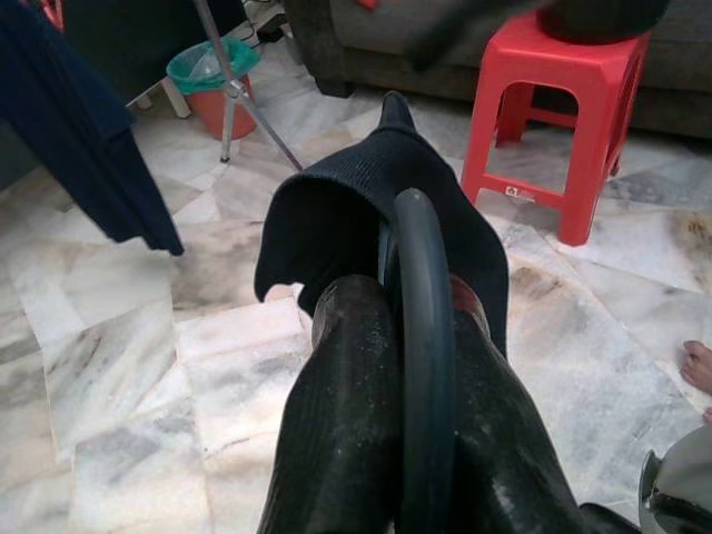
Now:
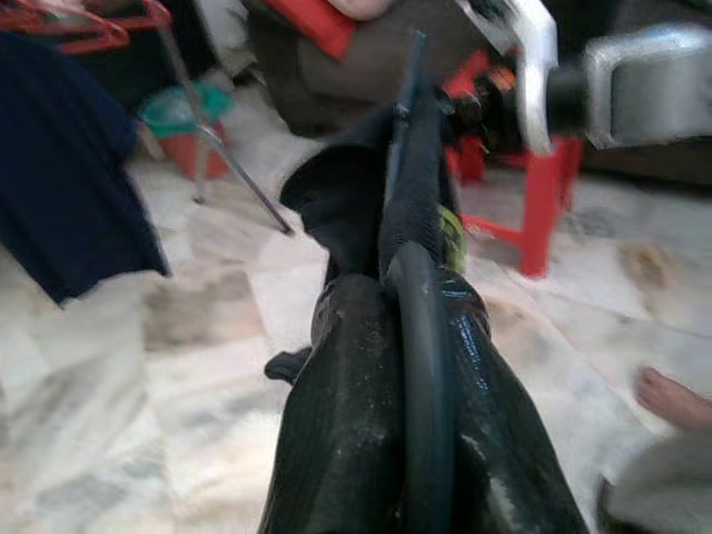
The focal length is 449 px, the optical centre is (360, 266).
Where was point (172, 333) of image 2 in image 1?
[201, 293]
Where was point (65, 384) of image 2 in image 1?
[97, 340]
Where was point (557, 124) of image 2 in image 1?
moved
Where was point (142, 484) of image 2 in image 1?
[173, 439]
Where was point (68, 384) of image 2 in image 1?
[100, 340]
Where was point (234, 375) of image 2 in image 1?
[262, 336]
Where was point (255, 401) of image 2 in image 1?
[283, 362]
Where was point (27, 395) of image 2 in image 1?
[62, 349]
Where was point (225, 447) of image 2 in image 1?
[253, 407]
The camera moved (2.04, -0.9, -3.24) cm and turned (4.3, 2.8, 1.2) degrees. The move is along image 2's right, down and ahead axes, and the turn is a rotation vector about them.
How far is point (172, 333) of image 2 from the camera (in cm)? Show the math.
Match in image 1: (201, 293)
Lens distortion: small
Corrected for the turn = (201, 293) rotated by (-4.3, -2.8, -1.2) degrees = (175, 332)
Disparity in x = 175 - 172 = 3 px, too small to triangulate
Estimated depth ~ 117.0 cm
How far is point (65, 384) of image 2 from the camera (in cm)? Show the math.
Match in image 1: (97, 340)
Lens distortion: small
Corrected for the turn = (97, 340) rotated by (-4.3, -2.8, -1.2) degrees = (64, 384)
Disparity in x = 64 - 65 = -1 px, too small to triangulate
Estimated depth ~ 111.1 cm
